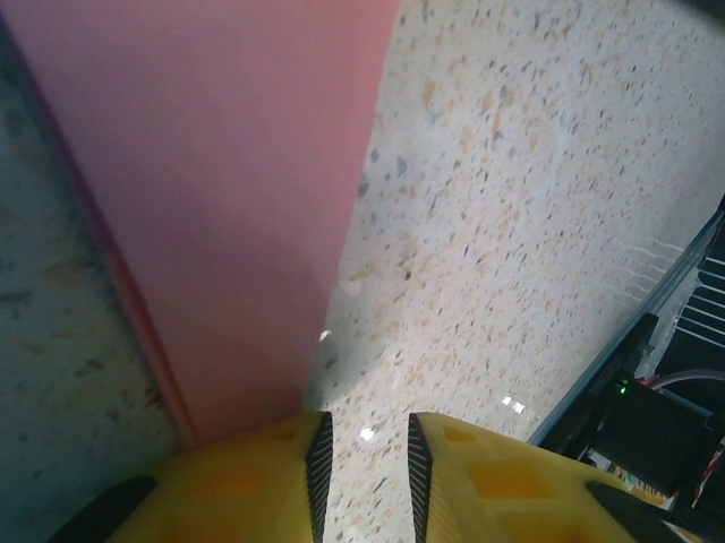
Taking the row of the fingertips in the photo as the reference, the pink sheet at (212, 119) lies above it.
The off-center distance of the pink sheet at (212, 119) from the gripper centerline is 19 mm to the left.
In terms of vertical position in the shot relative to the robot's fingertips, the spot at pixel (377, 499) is further down.
